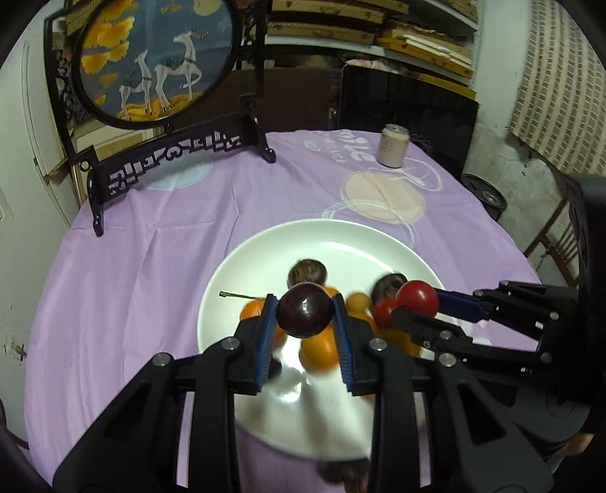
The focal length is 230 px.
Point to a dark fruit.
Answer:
(341, 473)

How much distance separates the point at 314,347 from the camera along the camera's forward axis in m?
0.177

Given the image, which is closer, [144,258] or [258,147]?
[144,258]

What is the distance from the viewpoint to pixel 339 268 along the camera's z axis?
0.885ft

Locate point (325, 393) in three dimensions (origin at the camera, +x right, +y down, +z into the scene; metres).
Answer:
(0.020, 0.135, 0.174)

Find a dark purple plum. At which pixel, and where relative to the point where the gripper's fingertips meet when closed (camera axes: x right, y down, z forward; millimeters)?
(305,309), offset (1, -2, -23)

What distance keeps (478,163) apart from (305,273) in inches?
65.44

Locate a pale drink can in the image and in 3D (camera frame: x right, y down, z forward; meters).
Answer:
[394,146], at (0.196, -0.203, 0.446)

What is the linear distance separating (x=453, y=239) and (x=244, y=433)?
1.264 feet

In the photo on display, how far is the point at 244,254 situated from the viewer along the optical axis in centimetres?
24.6

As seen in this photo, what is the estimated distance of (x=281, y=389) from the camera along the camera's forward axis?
0.173 metres

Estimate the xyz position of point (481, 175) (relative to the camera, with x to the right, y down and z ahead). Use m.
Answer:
(1.237, -0.454, 1.216)

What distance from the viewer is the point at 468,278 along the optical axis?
272mm

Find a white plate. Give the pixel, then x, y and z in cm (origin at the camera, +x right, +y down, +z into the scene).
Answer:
[341, 242], at (4.7, 0.3, 28.6)

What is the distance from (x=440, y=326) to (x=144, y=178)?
20.13 inches

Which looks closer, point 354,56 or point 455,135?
point 354,56

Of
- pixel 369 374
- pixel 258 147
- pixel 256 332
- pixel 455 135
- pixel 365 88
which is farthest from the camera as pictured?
pixel 455 135

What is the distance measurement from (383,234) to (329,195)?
0.140 meters

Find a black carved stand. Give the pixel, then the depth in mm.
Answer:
(169, 156), 380 mm

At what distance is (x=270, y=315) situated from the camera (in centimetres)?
10.2

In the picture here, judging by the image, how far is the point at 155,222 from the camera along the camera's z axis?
315 millimetres

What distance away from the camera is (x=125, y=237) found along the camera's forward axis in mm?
289
